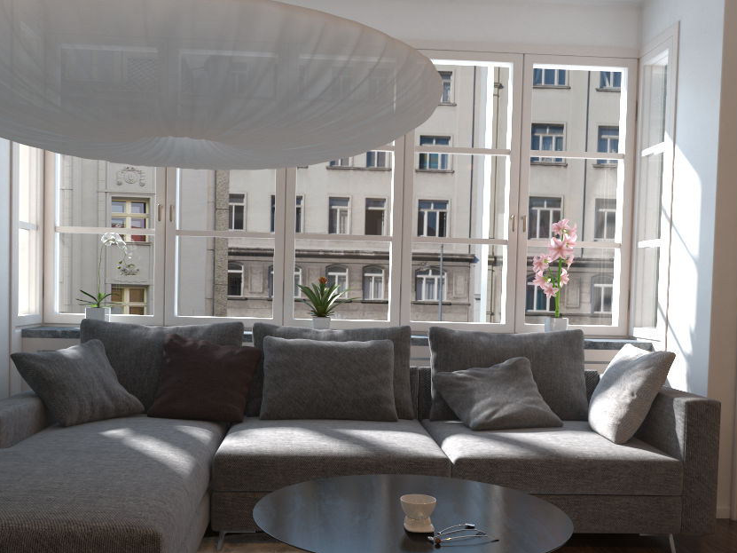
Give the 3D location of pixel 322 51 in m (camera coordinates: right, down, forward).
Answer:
(-0.10, -0.48, 1.70)

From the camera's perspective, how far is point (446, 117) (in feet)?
191

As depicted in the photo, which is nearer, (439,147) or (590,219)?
(439,147)

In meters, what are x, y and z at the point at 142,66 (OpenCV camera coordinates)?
(-0.47, -0.43, 1.64)

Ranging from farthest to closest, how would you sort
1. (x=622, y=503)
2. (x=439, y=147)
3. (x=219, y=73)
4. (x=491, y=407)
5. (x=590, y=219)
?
(x=590, y=219) → (x=439, y=147) → (x=491, y=407) → (x=622, y=503) → (x=219, y=73)

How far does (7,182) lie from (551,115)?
52.9 metres

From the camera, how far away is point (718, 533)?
3.54 metres

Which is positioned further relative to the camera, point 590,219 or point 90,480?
point 590,219

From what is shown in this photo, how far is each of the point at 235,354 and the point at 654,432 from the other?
1971mm

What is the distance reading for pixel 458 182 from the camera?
5780 centimetres

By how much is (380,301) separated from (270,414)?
181ft

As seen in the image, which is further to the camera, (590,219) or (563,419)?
(590,219)

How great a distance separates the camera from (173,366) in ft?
12.3

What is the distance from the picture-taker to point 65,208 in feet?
199

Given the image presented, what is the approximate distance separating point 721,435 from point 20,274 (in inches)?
1301

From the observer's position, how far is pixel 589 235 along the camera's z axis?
52.7 metres

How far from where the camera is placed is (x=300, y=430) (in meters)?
3.42

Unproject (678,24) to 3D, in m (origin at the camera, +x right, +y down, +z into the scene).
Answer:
(1.64, -1.33, 4.28)

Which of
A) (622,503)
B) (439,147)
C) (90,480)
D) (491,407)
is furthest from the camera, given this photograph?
(439,147)

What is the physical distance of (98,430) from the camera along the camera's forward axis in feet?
10.7

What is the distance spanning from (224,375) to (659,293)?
240 centimetres

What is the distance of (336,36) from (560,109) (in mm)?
54616

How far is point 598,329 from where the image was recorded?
472 cm
